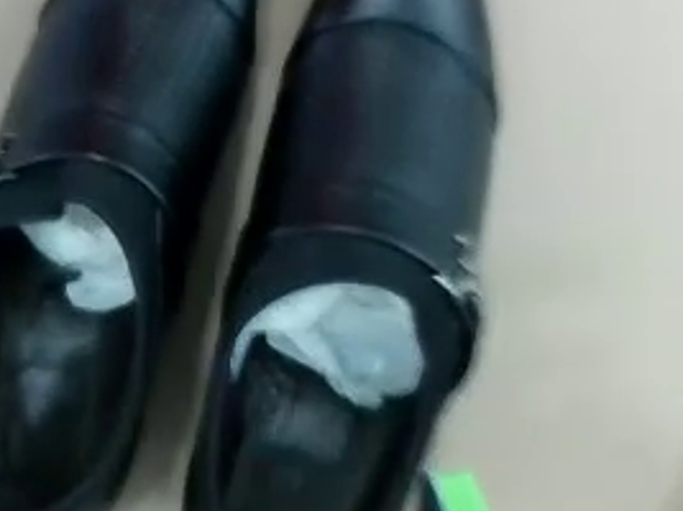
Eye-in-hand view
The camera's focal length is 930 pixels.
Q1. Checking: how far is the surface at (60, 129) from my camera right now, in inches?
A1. 10.8 in.

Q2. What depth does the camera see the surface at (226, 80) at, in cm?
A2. I'd estimate 32.4 cm.

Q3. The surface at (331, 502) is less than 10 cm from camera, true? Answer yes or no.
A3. no

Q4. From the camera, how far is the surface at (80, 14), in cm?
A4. It's 31.1 cm away.

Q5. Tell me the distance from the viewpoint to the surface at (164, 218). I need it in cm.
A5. The surface at (164, 218) sits about 27.8 cm away.

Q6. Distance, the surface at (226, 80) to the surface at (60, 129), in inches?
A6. Around 2.8 in.

